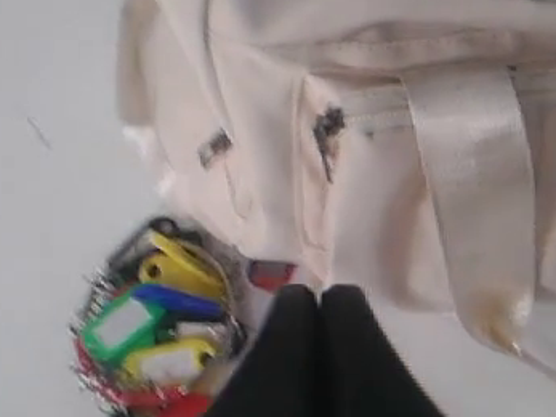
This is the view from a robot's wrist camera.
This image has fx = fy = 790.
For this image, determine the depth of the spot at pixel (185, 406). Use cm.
40 cm, roughly.
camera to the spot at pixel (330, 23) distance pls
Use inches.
Its depth is about 11 in.
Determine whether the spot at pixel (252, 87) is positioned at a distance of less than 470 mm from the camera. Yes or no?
yes
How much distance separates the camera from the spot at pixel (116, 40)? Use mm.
I'd say 532 mm.
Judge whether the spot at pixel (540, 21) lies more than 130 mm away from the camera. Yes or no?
yes
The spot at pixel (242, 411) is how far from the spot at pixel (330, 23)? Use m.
~0.22 m
